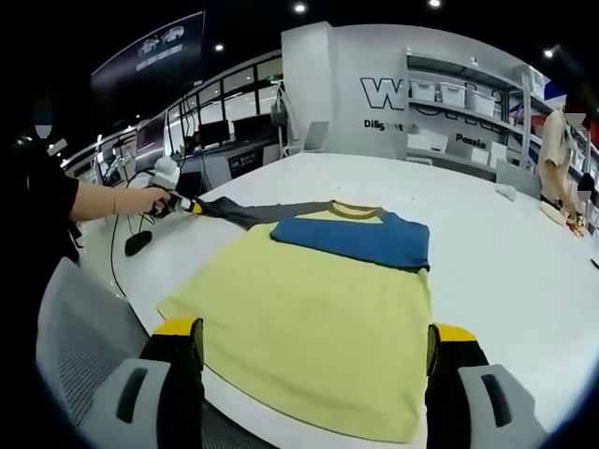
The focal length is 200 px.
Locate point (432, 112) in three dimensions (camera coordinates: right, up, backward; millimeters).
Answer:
(1561, 1554, -1800)

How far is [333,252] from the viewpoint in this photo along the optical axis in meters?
0.32

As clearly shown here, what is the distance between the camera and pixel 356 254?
0.31 m

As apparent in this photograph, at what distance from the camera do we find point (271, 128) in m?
2.44

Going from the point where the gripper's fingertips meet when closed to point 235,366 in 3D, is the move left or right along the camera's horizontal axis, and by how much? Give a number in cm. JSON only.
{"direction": "left", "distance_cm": 9.3}

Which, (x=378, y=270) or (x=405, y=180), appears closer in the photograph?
(x=378, y=270)

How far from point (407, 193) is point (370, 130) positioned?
2.23m

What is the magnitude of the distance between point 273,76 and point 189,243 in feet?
12.35

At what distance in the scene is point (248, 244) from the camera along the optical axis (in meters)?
0.36

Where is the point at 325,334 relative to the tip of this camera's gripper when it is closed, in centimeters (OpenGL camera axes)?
(0.5, -5.8, -7.4)

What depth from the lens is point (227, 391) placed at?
14.1 cm

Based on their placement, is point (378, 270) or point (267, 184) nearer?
point (378, 270)

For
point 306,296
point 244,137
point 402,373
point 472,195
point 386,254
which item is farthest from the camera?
point 244,137

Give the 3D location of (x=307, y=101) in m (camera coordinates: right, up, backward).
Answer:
(-0.039, 1.725, -2.140)

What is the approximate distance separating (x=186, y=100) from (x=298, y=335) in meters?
5.89

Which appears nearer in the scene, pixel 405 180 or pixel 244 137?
pixel 405 180

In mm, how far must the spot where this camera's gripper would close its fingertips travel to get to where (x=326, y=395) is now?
98

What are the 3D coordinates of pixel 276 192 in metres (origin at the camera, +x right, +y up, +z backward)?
(-0.105, 0.131, -0.597)

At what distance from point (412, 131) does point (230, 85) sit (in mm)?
3694

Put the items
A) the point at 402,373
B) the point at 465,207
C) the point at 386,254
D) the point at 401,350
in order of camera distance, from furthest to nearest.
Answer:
the point at 465,207 → the point at 386,254 → the point at 401,350 → the point at 402,373

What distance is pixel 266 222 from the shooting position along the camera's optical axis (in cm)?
42.5

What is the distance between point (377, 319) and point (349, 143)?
270.4 centimetres

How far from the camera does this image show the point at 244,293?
26.0 centimetres

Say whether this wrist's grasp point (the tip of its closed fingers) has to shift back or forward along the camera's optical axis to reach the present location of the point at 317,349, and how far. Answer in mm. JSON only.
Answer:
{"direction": "forward", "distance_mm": 58}

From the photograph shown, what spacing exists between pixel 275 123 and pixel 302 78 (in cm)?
75.5

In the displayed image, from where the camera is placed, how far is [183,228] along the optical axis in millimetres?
443

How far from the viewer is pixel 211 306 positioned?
0.784ft
